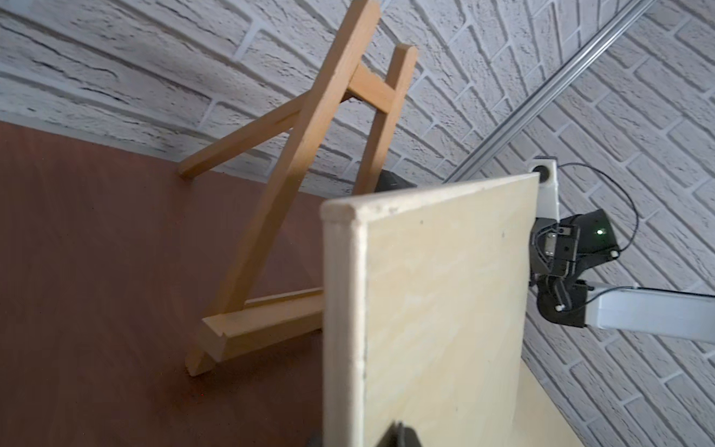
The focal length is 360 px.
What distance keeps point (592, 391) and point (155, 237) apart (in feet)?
2.97

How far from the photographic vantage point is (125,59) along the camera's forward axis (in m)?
0.35

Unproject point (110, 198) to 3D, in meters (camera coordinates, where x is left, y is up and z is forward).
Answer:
(0.215, 0.020, 0.321)

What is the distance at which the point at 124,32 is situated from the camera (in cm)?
33.5

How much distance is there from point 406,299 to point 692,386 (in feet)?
3.04

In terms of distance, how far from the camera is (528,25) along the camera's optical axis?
2.196ft

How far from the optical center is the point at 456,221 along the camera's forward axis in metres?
0.12

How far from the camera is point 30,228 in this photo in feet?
0.85

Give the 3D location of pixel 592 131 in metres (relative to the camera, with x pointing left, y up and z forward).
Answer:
(-0.547, 0.199, 0.836)

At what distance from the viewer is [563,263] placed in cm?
51.6

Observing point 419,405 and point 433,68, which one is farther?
point 433,68

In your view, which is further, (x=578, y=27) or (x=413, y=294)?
(x=578, y=27)

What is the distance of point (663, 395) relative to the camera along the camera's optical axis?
2.348 feet

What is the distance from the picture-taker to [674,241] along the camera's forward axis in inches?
28.77

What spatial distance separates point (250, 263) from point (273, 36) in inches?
10.80

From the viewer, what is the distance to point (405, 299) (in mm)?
87

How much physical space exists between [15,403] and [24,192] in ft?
0.50

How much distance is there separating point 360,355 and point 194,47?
40.0 centimetres

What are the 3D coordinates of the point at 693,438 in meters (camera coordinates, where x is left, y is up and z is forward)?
(-0.653, -0.391, 0.682)

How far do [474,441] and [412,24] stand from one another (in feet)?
1.63

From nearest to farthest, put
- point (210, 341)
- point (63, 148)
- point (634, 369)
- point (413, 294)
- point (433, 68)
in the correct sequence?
1. point (413, 294)
2. point (210, 341)
3. point (63, 148)
4. point (433, 68)
5. point (634, 369)

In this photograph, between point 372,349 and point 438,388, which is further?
point 438,388

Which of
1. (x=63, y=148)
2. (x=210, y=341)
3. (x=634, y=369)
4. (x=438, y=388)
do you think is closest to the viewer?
(x=438, y=388)
